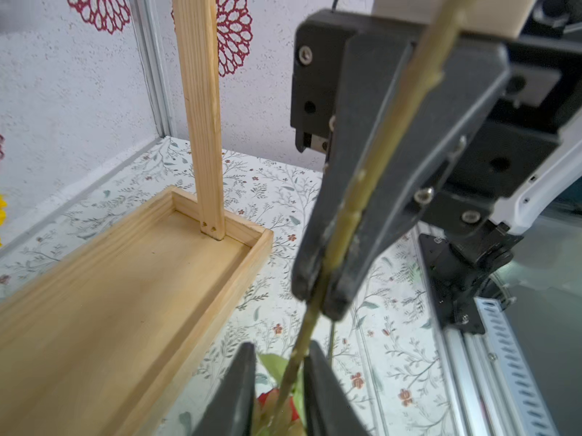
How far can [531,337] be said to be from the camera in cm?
41.1

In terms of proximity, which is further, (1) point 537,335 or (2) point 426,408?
(1) point 537,335

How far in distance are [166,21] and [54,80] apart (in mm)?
290

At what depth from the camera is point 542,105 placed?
0.081 metres

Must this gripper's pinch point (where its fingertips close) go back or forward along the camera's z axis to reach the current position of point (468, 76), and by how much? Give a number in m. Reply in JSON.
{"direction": "back", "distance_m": 0.028}

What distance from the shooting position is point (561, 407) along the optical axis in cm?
34.3

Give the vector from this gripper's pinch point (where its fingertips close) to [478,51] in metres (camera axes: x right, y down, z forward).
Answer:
(0.055, -0.094, -0.026)

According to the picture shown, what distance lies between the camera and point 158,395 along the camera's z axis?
0.817 ft

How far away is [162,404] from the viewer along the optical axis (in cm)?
26.1

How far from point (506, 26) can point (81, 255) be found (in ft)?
1.567

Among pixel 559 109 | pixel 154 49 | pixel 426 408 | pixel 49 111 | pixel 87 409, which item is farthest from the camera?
pixel 154 49

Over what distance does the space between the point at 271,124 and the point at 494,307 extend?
628 millimetres

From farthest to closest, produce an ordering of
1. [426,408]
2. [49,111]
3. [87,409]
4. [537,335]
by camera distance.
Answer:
[49,111], [537,335], [426,408], [87,409]

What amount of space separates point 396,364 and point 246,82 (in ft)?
2.174

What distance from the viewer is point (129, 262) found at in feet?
1.319

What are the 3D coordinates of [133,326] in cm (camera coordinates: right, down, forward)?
(-21.8, 14.2, 33.5)

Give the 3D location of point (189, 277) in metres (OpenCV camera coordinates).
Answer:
(-0.167, 0.091, 0.399)

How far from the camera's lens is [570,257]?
1.842 ft

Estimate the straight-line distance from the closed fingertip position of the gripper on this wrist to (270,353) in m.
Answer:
0.269

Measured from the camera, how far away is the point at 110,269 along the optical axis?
38.8 cm

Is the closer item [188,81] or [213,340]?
[188,81]

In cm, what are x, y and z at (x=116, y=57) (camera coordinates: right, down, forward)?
(-41.0, -35.4, 56.0)

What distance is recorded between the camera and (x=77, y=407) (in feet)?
0.878

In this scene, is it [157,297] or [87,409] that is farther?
[157,297]

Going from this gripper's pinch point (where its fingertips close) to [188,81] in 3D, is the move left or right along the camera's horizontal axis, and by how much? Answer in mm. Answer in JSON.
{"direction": "left", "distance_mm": 126}

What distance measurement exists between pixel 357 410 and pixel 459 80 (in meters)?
0.351

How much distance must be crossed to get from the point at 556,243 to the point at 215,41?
2.680ft
